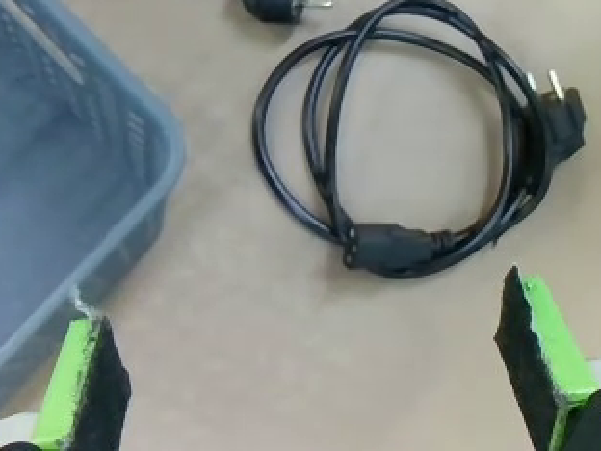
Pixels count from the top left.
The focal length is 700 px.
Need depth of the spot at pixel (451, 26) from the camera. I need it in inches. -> 16.3 in
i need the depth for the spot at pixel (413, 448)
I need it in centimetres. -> 36.8 cm
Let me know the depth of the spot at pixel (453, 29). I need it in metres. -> 0.415 m
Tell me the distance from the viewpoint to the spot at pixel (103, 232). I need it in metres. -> 0.361 m
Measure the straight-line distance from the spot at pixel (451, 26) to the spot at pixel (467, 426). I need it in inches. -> 9.5 in
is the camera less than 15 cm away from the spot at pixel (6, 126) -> nope
